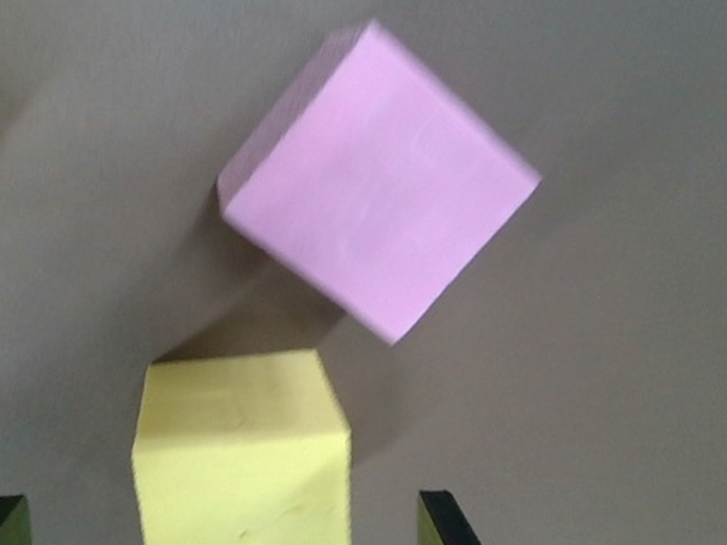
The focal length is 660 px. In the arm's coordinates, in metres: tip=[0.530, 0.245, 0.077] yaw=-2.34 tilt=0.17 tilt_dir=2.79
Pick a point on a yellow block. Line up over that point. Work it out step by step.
Yellow block: pixel (242, 484)
Going straight down, the gripper lands at: (222, 459)
Gap right in the picture ≈ 0.005 m
Gap up in the picture ≈ -0.009 m
Picture right, in the arm's axes = (cos(yaw), sin(yaw)) = (cos(-2.34), sin(-2.34)) = (-0.696, -0.718)
Picture up, in the arm's axes = (-sin(yaw), cos(yaw)) = (0.718, -0.696)
Move = gap right × picture right + gap up × picture up = 0.005 × (-0.696, -0.718) + (-0.009) × (0.718, -0.696) = (-0.010, 0.003) m
Target = tip + move = (0.530, 0.245) + (-0.010, 0.003) = (0.520, 0.248) m
Distance to move = √((-0.010)² + 0.003²) = 0.010 m
Lined up before moving (within 0.02 m)? 0.010 < 0.02, so yes
